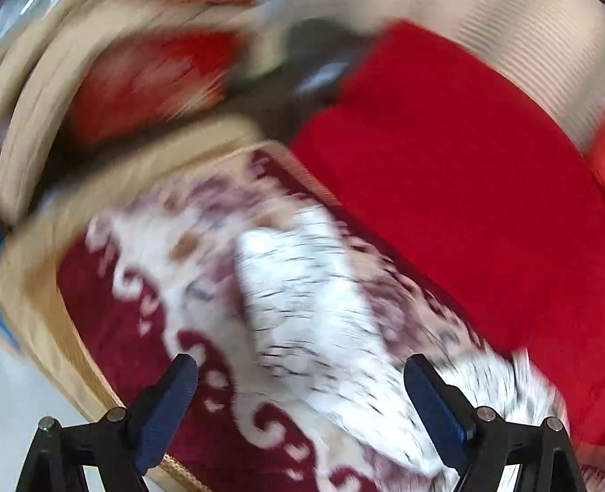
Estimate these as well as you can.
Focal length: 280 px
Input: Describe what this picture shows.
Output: A blurry view past two dark gripper fingers shows a crumpled white cloth with dark markings on a maroon and cream floral fabric, beside a large red piece of fabric.
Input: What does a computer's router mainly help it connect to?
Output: A network, such as the internet
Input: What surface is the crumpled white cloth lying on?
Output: A maroon and cream floral fabric
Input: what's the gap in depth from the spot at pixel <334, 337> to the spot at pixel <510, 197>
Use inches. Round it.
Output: 8
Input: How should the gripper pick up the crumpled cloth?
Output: Pinch a raised fold and lift gently
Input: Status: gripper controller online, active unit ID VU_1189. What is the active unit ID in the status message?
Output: The active unit ID is VU_1189.
